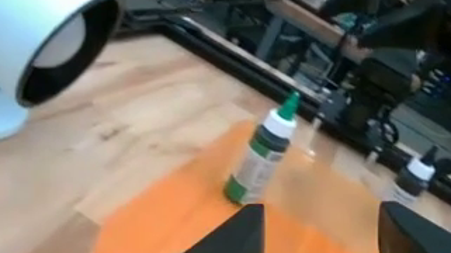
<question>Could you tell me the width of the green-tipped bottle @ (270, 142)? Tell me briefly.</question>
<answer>Measured across, the green-tipped bottle @ (270, 142) comes to 0.033 m.</answer>
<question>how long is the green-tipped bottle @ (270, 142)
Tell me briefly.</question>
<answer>Judging from the image, the green-tipped bottle @ (270, 142) is about 0.123 m long.</answer>
